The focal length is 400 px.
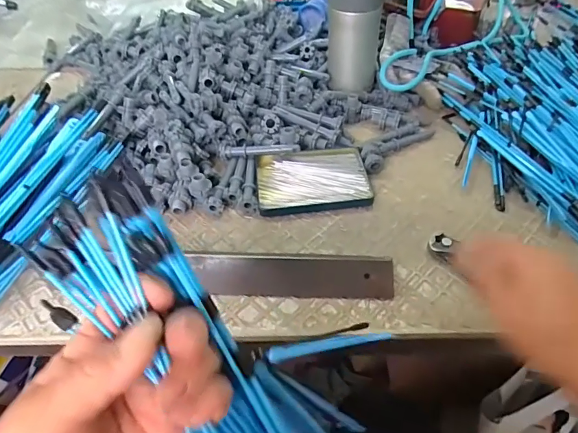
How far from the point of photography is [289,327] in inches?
13.88

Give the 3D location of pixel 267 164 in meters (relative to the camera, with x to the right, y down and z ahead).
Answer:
(-0.025, -0.065, 0.503)

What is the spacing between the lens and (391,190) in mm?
461

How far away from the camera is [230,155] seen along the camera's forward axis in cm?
49.4

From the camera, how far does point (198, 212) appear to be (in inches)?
17.74

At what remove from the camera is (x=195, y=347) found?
17.9 centimetres

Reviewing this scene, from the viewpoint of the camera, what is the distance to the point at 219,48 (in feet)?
1.86

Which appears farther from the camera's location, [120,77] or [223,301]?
[120,77]

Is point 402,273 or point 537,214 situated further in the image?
point 537,214

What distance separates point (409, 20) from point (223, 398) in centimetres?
58.5

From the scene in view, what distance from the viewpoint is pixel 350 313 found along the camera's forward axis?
0.36 meters

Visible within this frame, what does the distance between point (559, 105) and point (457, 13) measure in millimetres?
274

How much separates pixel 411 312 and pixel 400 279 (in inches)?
1.44

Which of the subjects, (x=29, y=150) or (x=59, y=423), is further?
(x=29, y=150)

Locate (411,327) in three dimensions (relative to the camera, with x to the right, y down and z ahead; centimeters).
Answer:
(10.6, 9.6, 34.3)

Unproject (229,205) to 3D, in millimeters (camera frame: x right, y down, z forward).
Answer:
(-65, -12, 450)

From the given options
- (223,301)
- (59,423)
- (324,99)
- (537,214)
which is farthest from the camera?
(324,99)

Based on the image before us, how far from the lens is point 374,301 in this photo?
14.32 inches

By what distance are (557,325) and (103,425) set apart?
0.810 ft

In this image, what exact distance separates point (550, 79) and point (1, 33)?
0.97m

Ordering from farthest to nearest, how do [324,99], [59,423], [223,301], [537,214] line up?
[324,99], [537,214], [223,301], [59,423]

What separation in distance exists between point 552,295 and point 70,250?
0.866 ft

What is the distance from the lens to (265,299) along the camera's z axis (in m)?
0.37
